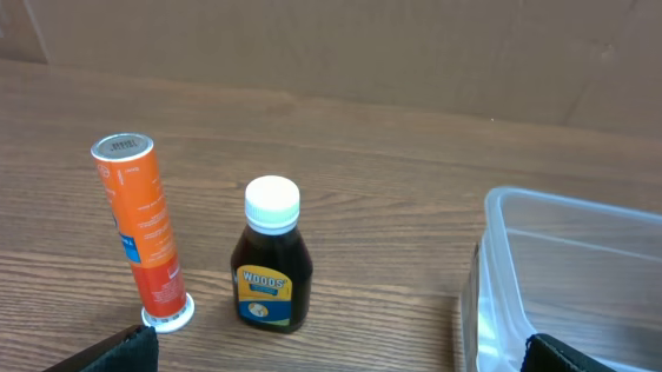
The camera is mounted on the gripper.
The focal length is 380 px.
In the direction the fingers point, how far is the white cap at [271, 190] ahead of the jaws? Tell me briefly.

12.1 centimeters in the pointing direction.

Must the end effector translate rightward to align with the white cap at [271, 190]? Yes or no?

no

